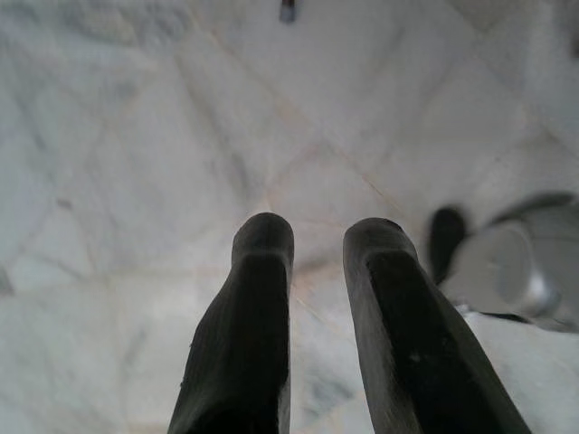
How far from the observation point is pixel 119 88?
0.67 m

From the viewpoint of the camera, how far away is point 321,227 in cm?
63.3

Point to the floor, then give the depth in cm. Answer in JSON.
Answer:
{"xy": [137, 136], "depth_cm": 67.1}

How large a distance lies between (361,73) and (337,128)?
9.4 centimetres

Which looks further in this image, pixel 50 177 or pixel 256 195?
pixel 50 177

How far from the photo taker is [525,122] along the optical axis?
565 mm

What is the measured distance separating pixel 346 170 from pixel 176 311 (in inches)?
15.94

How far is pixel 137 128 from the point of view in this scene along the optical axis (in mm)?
670

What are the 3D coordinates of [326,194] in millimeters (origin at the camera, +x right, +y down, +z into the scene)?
(57, -36, 626)

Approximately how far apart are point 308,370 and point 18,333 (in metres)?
0.62

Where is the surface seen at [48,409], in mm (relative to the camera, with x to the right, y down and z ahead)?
(-519, 411, 794)

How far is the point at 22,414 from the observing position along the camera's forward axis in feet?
2.66

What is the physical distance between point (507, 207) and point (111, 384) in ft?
2.64

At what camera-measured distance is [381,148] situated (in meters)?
0.60

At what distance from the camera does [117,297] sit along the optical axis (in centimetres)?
72.0

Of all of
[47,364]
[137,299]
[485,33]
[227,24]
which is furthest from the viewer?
[47,364]

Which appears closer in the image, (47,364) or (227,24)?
(227,24)

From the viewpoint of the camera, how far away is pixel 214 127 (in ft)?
2.11
